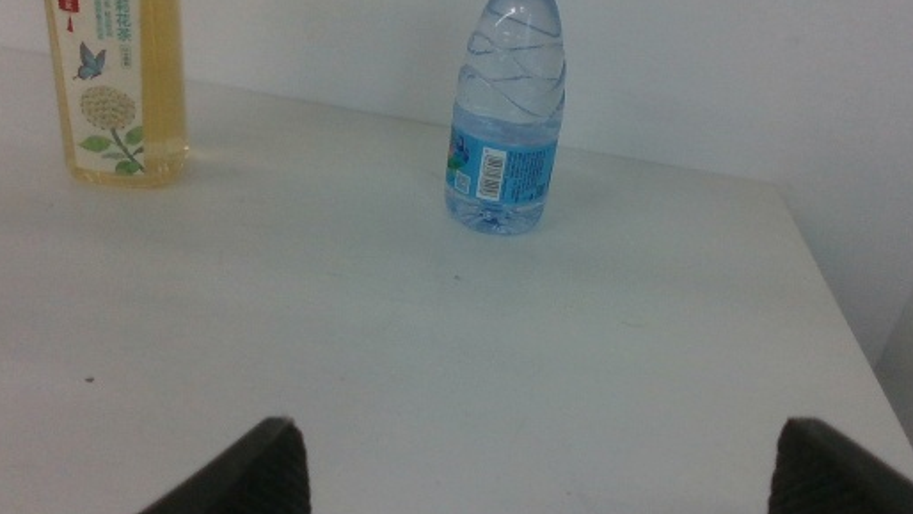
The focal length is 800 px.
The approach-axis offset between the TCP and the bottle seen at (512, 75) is 35.2 cm.
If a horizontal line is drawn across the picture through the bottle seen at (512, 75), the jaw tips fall below it.
